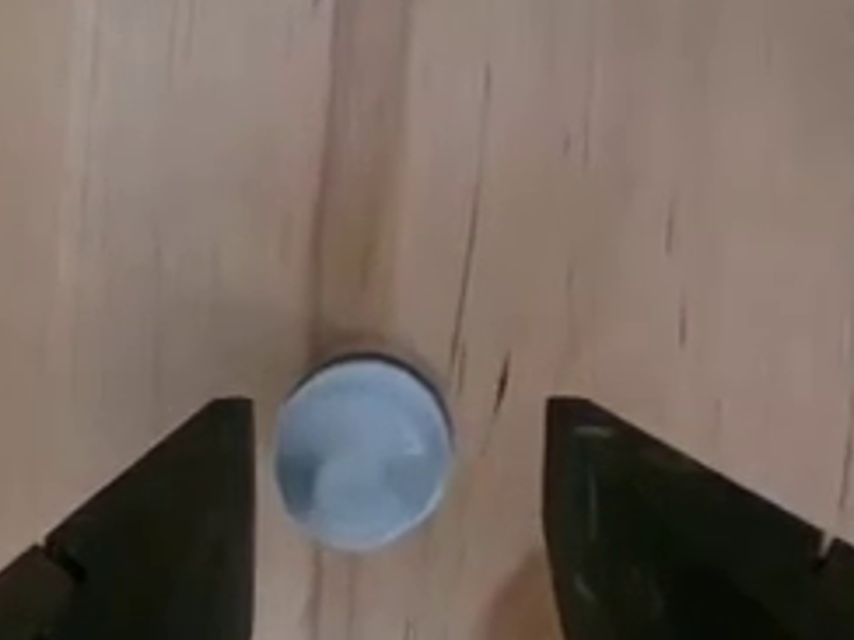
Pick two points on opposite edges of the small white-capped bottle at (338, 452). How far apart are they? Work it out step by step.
Physical size ≈ 1.7 cm
Edges: (274, 452), (453, 452)
Size in pixels = 453 − 274 = 179 px
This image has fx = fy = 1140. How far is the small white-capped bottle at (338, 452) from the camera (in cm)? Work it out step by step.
Distance = focal length × physical size ÷ size in pixels = 1140 × 1.7 ÷ 179 = 10.8 cm
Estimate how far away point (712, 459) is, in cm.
13.8
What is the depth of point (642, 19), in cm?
13.9
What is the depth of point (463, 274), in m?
0.141
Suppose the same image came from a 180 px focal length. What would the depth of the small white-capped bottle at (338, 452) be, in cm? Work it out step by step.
Distance = focal length × physical size ÷ size in pixels = 180 × 1.7 ÷ 179 = 1.7 cm
